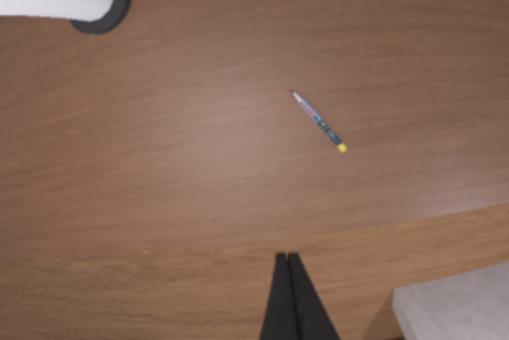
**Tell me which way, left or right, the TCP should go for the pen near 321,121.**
The pen near 321,121? right.

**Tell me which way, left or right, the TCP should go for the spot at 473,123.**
The spot at 473,123? right.

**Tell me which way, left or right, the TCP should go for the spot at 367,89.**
The spot at 367,89? right.

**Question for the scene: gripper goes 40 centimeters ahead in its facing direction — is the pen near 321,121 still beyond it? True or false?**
false

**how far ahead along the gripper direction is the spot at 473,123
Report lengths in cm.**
Approximately 27 centimeters.

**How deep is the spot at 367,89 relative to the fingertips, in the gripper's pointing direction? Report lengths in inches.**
The spot at 367,89 is 11 inches ahead.

